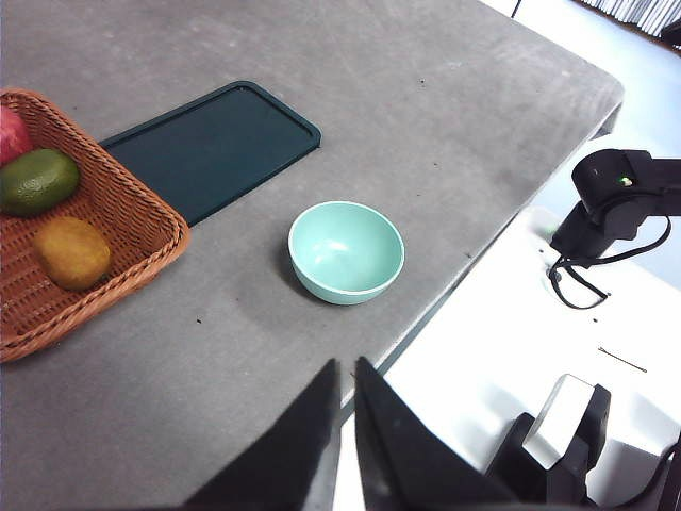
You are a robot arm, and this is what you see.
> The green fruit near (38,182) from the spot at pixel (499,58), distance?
They're about 78.7 centimeters apart.
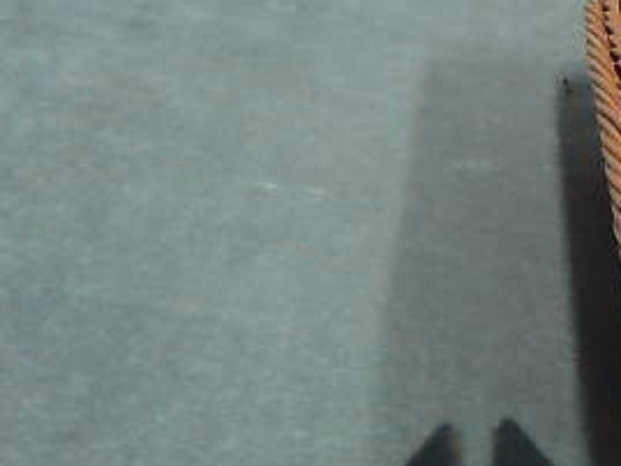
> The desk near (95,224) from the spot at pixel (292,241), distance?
They're about 6.0 centimeters apart.
